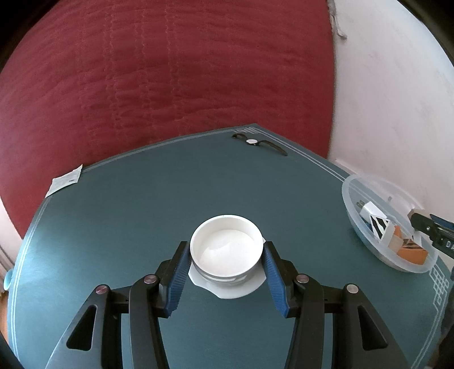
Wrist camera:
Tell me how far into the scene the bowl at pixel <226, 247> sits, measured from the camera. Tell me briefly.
The range from the camera to the bowl at pixel <226, 247> is 11.6 cm.
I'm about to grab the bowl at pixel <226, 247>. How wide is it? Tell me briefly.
In reality, the bowl at pixel <226, 247> is 4.8 cm wide.
